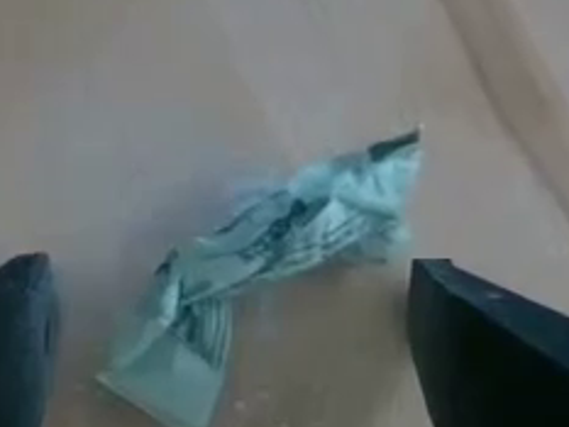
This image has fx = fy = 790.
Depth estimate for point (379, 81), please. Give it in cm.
11.8 centimetres.
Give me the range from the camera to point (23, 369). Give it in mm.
88 millimetres.
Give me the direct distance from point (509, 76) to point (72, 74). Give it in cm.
6.4 centimetres.
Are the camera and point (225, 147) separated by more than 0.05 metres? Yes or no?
Yes.
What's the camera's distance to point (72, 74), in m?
0.109 metres.
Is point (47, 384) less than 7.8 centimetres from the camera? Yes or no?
No.
